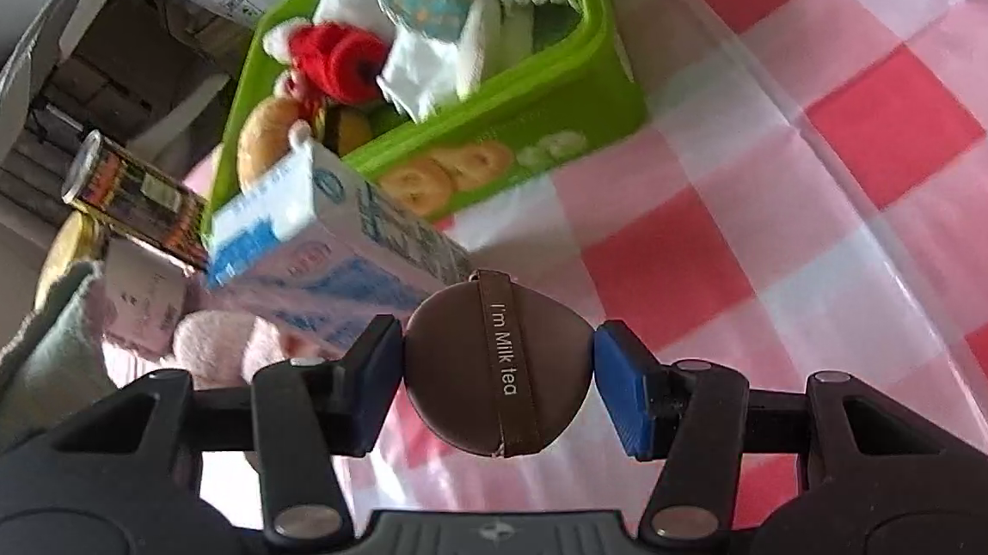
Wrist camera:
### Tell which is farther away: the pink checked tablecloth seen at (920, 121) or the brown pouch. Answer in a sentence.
When the pink checked tablecloth and the brown pouch are compared by camera distance, the farther is the pink checked tablecloth.

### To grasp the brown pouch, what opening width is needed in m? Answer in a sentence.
From the image, the width of the brown pouch is estimated at 0.040 m.

